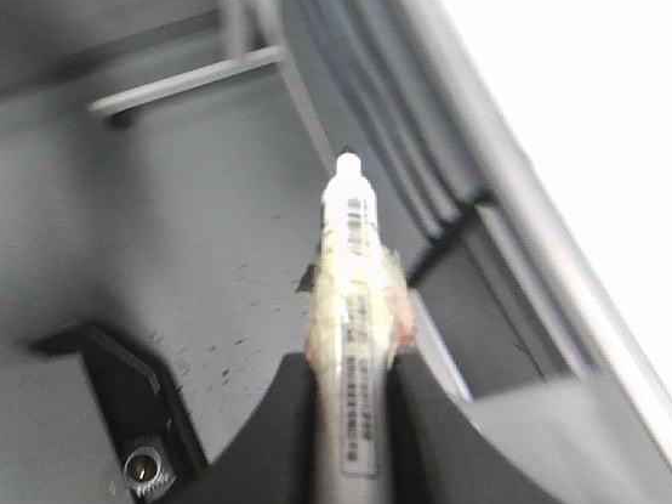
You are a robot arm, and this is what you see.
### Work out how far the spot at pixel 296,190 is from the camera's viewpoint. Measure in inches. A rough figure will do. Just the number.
46

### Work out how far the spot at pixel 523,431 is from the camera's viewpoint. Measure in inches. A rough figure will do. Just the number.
21

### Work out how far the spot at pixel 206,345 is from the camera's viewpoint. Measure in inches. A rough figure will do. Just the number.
42

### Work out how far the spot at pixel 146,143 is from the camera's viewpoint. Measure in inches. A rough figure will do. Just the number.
46

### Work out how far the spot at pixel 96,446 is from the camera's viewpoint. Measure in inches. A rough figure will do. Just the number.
31

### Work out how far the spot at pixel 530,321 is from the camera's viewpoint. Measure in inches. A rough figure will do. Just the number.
17

